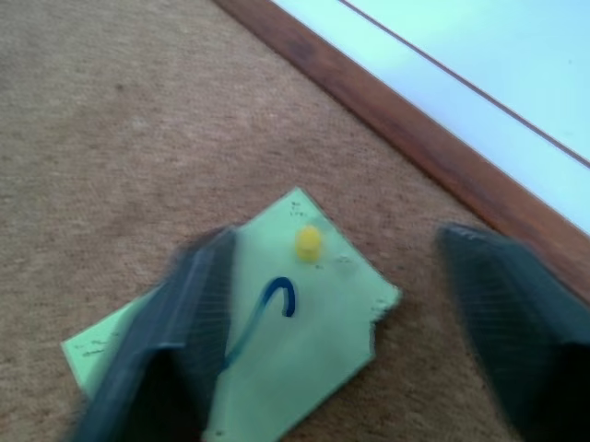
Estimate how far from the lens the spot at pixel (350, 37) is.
about 162 mm

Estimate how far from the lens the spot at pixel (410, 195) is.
about 120 mm

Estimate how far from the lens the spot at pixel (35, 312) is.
about 102 mm

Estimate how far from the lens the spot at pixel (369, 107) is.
about 136 mm

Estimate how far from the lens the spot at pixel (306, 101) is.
about 139 mm

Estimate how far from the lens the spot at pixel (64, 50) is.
about 152 mm

